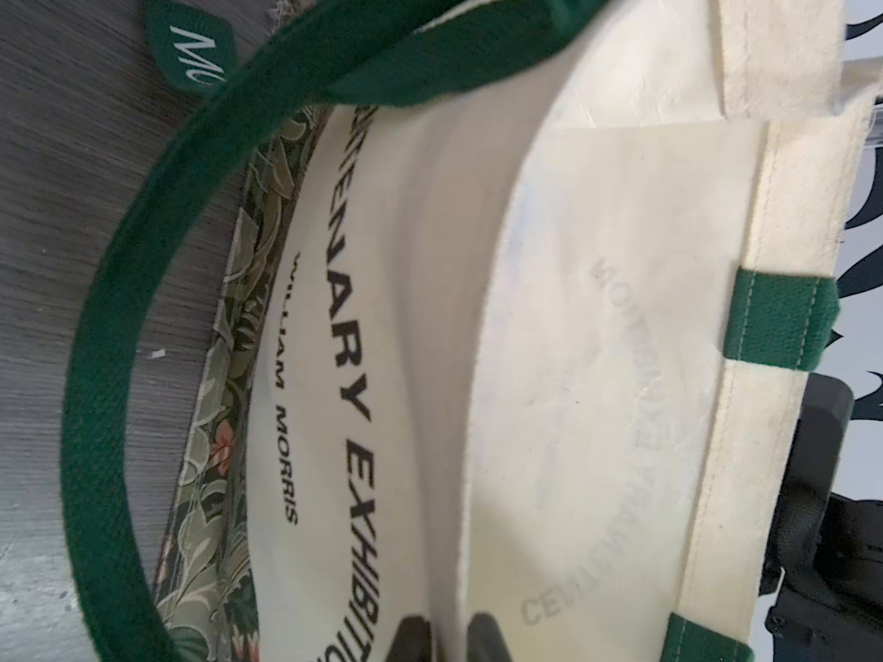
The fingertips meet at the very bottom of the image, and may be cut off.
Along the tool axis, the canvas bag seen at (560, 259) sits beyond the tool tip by 192 millimetres.
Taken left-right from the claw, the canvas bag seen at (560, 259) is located 65 millimetres right.
